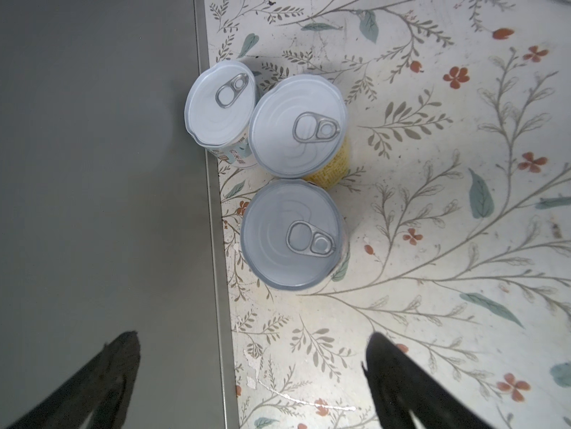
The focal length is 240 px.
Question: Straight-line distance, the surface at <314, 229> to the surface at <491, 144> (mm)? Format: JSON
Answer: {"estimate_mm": 147}

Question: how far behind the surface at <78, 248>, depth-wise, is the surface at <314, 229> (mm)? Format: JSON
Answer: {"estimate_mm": 53}

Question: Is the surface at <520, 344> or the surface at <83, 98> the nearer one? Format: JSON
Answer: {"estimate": "surface at <83, 98>"}

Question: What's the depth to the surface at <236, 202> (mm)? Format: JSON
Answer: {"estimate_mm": 258}

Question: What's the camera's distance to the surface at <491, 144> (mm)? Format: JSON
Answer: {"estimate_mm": 200}

